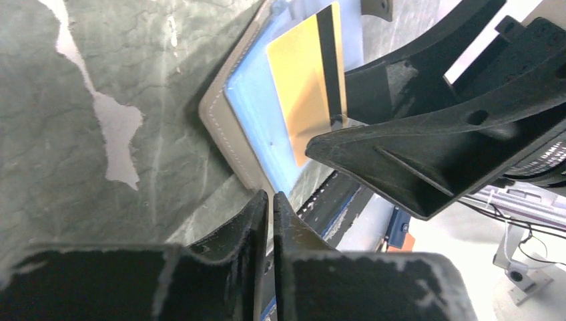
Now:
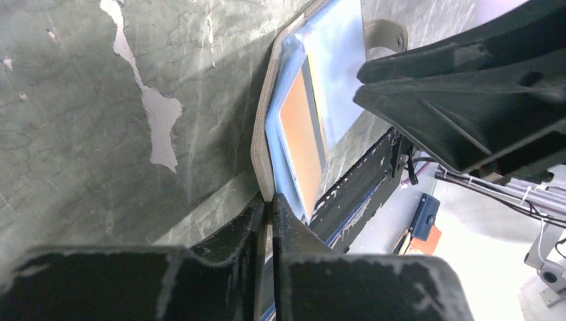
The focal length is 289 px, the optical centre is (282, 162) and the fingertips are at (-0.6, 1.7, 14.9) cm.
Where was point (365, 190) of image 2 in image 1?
[341, 200]
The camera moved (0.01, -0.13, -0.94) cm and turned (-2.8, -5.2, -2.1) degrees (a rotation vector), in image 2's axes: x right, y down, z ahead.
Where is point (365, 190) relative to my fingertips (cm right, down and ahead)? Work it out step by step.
Same point in image 1: (341, 200)
Lens distortion: small
With the camera's turn undone = (341, 200) rotated by (2.8, 5.2, 2.1) degrees = (367, 189)
Shift in x = 367 - 365 = 2 px, too small to triangulate
Depth by eye ≈ 34.2 cm
Right of the camera = (x - centre x) * depth / focal length = (365 - 282) * 34.2 / 289 = 9.8 cm
Down from the camera = (y - centre y) * depth / focal length = (190 - 162) * 34.2 / 289 = 3.3 cm
Offset = (right, down, depth) - fingertips = (9.8, 3.3, 34.2) - (-0.6, 1.7, 14.9) = (10.4, 1.6, 19.3) cm
Between the fingers? no
